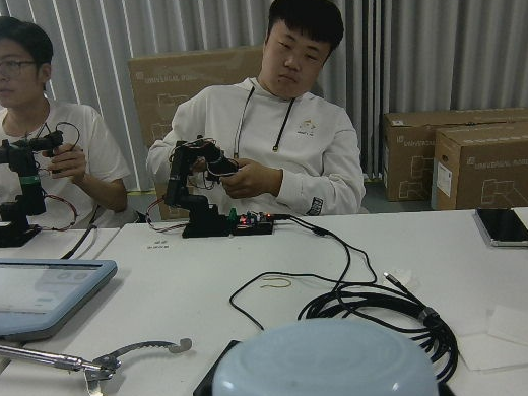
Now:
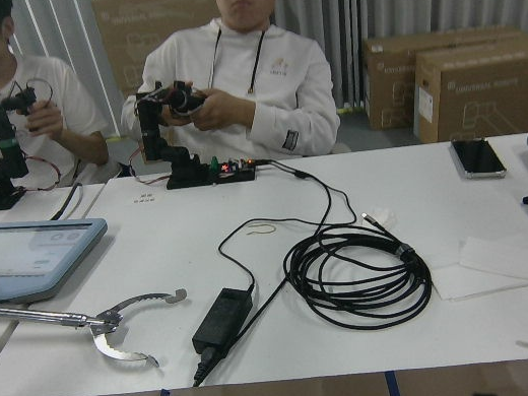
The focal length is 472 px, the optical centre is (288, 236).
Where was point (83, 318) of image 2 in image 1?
[79, 361]
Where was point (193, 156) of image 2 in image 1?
[212, 206]
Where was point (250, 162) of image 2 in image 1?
[269, 216]
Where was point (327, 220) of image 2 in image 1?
[346, 278]
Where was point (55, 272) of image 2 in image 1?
[56, 311]
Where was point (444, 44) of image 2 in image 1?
[463, 122]
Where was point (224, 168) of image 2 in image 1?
[242, 220]
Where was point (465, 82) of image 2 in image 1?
[485, 159]
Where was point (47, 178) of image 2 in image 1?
[63, 218]
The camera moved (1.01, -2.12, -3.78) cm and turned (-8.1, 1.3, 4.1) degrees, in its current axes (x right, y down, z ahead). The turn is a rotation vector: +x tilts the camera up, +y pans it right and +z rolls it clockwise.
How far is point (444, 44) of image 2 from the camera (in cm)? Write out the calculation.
Same point in image 1: (463, 122)
Lens distortion: small
Without the rotation = (463, 122) rotated by (8.1, -1.3, -4.1) degrees = (448, 37)
Disparity in y = 37 - 44 = -7 px, too small to triangulate
Depth ≈ 271.5 cm
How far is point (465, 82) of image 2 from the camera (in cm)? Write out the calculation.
Same point in image 1: (485, 159)
Lens distortion: small
Without the rotation = (485, 159) rotated by (8.1, -1.3, -4.1) degrees = (471, 75)
Disparity in y = 75 - 82 = -7 px, too small to triangulate
Depth ≈ 236.3 cm
